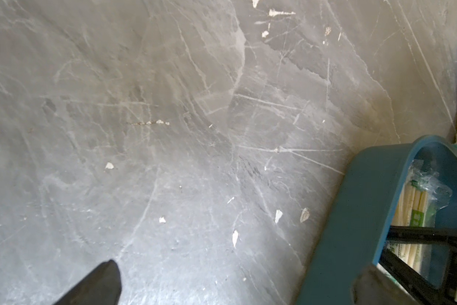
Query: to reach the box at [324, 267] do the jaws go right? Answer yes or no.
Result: Yes
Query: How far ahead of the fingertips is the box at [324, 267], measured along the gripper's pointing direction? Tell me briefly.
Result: 0.077 m from the fingertips.
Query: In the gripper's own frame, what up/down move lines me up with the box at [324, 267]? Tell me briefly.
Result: You'd move 0.097 m down.
